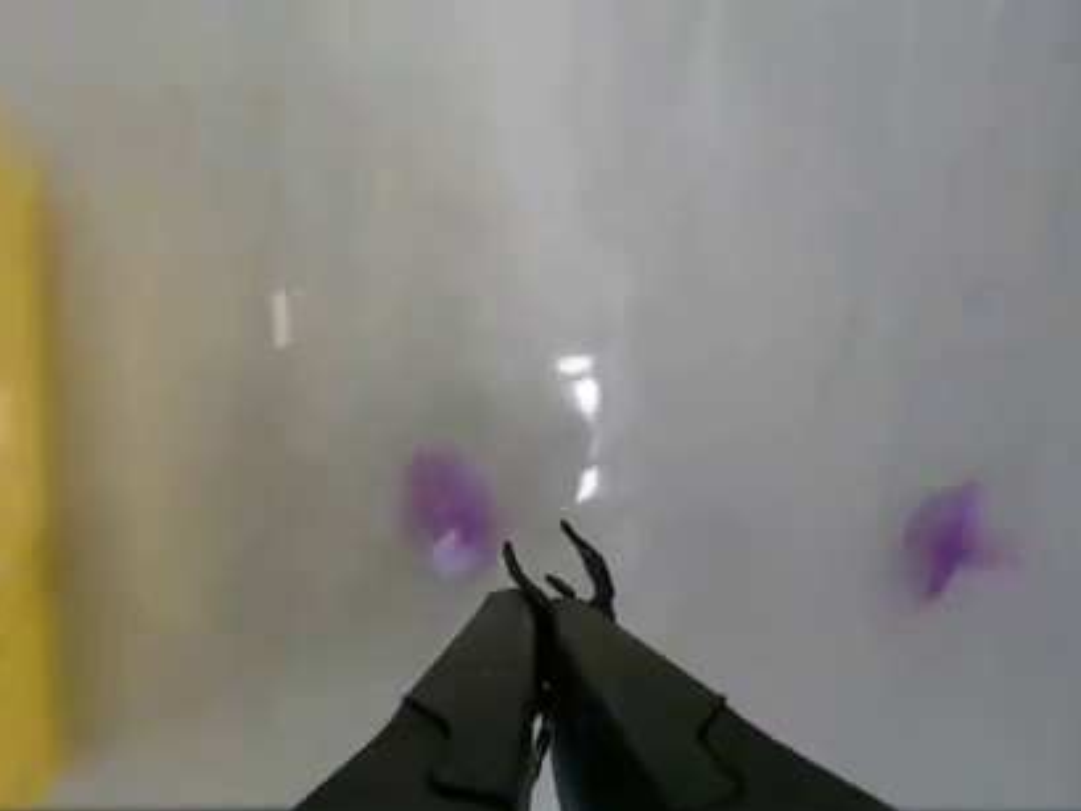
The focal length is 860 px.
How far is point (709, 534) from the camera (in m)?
0.170
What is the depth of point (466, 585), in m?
0.171
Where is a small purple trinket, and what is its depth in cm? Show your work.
Pixel: (450, 505)
Endpoints: (444, 453), (458, 577)
Size in the image = √((458 - 444)² + (577 - 453)²) = 125 px
Real size ≈ 2.5 cm
Depth = focal length × real size / size in the image = 860 × 2.5 / 125 = 17.2 cm
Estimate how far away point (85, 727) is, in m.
0.173
